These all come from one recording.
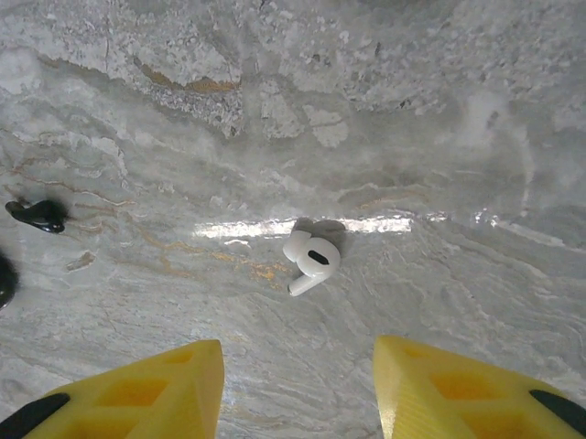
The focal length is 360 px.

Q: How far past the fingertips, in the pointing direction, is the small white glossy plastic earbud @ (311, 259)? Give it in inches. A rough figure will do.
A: Approx. 2 inches.
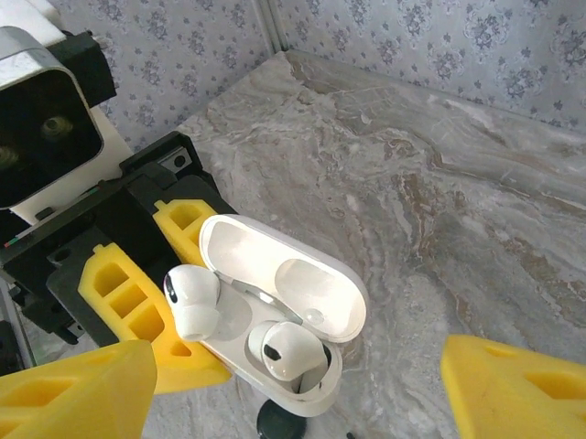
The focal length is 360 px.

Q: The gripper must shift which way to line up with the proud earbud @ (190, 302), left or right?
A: The answer is left.
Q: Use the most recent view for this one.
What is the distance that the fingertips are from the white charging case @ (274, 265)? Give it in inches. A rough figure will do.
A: 1 inch in a straight line.
